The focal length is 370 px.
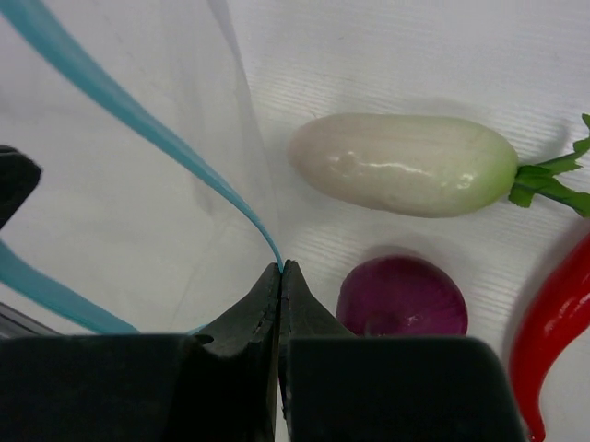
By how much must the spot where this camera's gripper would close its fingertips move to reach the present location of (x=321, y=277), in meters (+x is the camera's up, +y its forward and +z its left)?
(-0.022, 0.128, -0.024)

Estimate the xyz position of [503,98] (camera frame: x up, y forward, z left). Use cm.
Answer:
(7.5, 21.7, -12.5)

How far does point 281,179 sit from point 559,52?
18.6 centimetres

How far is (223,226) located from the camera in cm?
29.6

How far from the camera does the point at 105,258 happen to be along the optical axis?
13.53 inches

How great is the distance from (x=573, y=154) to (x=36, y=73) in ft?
1.38

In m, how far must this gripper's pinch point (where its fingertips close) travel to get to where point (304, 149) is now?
0.09

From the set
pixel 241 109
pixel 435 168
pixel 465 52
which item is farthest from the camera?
pixel 241 109

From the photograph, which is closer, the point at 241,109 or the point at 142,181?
the point at 241,109

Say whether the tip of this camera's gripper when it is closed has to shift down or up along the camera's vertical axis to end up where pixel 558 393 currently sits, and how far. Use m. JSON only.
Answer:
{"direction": "down", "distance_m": 0.093}

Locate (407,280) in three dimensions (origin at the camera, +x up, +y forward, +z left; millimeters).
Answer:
(-33, 211, -65)

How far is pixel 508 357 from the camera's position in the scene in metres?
0.24

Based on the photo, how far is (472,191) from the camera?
18.7cm

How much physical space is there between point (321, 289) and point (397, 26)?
188 mm

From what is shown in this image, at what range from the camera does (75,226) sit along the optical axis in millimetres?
350

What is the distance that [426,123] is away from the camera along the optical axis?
0.20 meters

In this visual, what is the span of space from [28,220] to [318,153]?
330mm

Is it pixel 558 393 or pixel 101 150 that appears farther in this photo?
pixel 101 150

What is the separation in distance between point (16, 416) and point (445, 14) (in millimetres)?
263

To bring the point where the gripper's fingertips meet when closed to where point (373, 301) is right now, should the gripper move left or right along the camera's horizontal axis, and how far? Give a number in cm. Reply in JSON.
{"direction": "right", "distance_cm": 5.0}

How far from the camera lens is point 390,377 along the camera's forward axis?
3.2cm

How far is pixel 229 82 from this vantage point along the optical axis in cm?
27.2

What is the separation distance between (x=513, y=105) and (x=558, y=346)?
145mm

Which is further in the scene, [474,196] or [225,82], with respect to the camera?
[225,82]

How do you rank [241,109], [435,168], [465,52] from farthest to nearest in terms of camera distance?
1. [241,109]
2. [465,52]
3. [435,168]

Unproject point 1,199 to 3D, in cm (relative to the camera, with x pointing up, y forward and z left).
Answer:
(0.9, 12.6, 10.4)

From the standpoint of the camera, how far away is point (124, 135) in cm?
31.2
